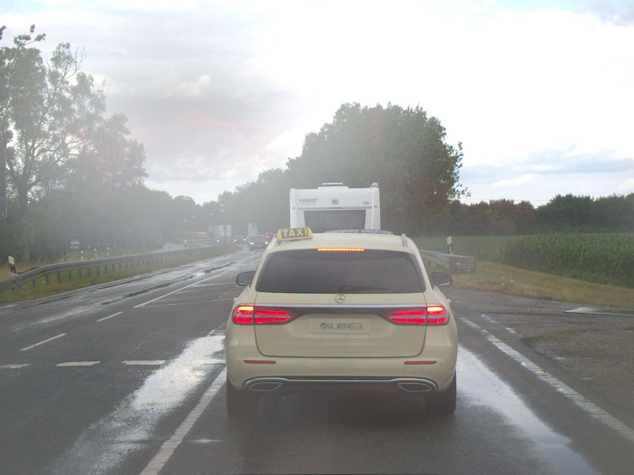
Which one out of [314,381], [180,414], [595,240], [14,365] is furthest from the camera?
[595,240]

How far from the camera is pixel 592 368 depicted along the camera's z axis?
49.0 ft

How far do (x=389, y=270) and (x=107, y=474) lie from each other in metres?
2.74

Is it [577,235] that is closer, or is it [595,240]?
[595,240]

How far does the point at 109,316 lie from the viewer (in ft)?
83.5

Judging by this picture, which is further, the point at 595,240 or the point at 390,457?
the point at 595,240

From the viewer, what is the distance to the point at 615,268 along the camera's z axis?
5128 centimetres

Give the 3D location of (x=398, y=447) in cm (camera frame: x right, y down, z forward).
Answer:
(56, 143, 930)

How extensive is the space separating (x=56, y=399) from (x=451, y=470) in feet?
15.8

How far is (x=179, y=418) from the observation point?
34.8 feet

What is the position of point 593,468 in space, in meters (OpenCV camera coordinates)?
(1.72, 1.43, 8.45)

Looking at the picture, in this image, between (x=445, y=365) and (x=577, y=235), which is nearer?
(x=445, y=365)

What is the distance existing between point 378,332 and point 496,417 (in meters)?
1.33

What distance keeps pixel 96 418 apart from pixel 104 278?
41516 mm

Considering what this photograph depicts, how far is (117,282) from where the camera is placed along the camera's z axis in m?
47.5

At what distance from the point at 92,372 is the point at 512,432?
615cm

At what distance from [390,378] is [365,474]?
1.69 m

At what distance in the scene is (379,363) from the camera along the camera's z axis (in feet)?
32.2

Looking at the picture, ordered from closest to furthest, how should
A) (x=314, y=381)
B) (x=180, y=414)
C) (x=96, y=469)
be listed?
(x=96, y=469) < (x=314, y=381) < (x=180, y=414)

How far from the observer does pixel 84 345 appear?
1841cm

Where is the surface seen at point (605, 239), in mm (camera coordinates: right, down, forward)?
(12867, 101, 60505)

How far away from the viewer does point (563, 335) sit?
19038mm

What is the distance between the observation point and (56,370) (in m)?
14.9
